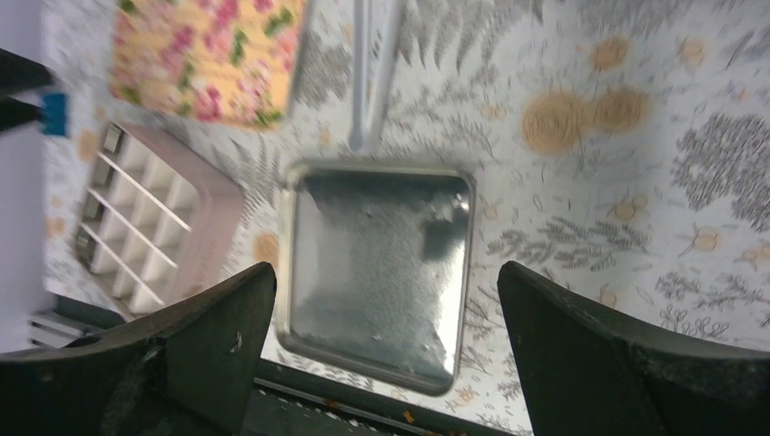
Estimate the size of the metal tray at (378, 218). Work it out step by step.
Actual size ≈ 18.9 cm
Edges: (363, 373), (381, 163)
Size in pixels = √((381 - 363)² + (373 - 163)²) = 211 px
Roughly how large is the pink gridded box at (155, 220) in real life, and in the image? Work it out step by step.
Actual size ≈ 20.1 cm
Edges: (122, 314), (183, 144)
Size in pixels = √((183 - 122)² + (314 - 144)²) = 181 px
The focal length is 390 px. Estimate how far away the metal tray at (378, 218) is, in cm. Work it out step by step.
Depth = focal length × actual size / size in pixels = 390 × 18.9 / 211 = 34.9 cm
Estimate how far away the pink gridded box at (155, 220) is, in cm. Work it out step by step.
Depth = focal length × actual size / size in pixels = 390 × 20.1 / 181 = 43.3 cm
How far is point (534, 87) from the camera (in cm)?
28.4
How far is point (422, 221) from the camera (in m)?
0.325
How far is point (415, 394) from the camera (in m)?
0.334
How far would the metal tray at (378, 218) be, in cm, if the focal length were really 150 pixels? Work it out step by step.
Depth = focal length × actual size / size in pixels = 150 × 18.9 / 211 = 13.4 cm
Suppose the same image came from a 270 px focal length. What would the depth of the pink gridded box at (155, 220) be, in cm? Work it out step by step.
Depth = focal length × actual size / size in pixels = 270 × 20.1 / 181 = 30.0 cm
